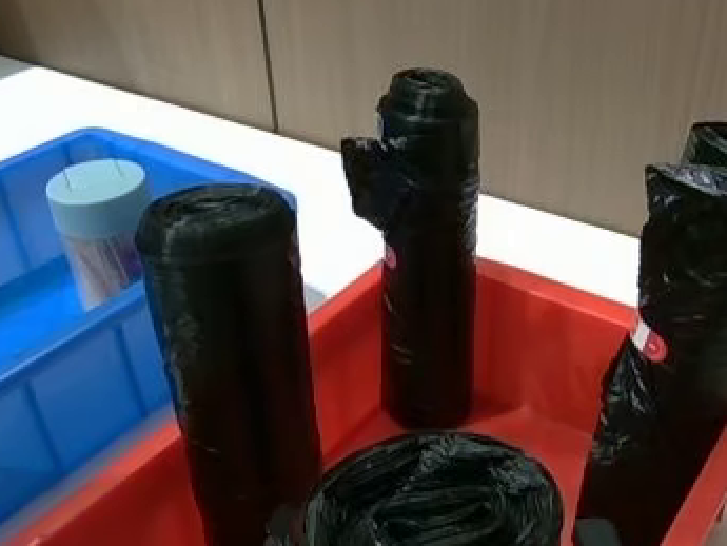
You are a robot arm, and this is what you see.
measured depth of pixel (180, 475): 0.30 m
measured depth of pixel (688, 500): 0.26 m
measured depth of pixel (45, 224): 0.51 m
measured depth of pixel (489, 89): 0.54 m
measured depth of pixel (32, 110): 0.74 m
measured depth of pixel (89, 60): 0.78 m
